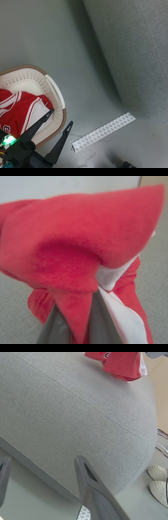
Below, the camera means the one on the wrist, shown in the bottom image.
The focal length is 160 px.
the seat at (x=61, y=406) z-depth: 369 mm
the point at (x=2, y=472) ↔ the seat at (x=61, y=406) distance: 298 mm
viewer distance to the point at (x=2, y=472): 85 mm
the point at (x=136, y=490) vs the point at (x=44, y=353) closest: The point at (x=44, y=353)
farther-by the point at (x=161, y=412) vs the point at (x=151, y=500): 675 mm
